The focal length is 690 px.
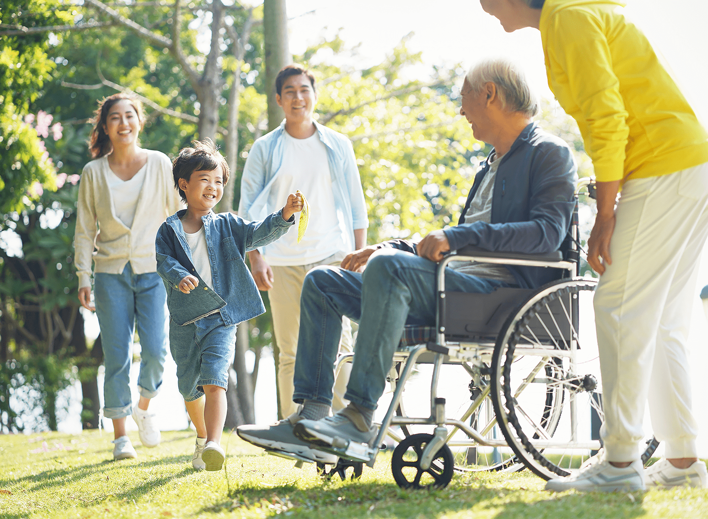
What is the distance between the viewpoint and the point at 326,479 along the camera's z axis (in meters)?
2.72

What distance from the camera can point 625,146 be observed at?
94.4 inches

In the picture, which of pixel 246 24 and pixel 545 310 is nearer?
pixel 545 310

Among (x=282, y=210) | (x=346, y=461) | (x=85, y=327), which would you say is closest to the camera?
(x=346, y=461)

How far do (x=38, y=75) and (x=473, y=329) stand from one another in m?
5.47

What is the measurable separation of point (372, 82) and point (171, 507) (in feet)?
33.2

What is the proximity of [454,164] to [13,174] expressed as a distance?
7270mm

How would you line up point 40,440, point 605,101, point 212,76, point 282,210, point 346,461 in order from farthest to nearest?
point 212,76 > point 40,440 > point 282,210 > point 346,461 > point 605,101

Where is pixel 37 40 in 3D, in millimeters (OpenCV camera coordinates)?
(-3070, -2125, 6750)

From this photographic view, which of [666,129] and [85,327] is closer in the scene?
[666,129]

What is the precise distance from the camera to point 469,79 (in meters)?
2.85

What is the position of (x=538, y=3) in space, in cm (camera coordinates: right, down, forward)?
(66, -92, 251)

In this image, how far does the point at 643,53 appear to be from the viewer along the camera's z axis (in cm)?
238

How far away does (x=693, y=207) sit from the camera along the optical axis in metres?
2.36

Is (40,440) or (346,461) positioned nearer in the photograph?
(346,461)

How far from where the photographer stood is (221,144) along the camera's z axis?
12.7 m

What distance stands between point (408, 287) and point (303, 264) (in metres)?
1.88

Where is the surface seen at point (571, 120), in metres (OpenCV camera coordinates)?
(5.27, -3.36, 16.88)

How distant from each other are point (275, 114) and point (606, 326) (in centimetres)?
495

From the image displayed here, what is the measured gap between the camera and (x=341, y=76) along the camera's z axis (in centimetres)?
1130

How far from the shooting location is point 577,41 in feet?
7.63

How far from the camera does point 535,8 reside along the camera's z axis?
252 centimetres

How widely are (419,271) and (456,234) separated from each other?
185mm
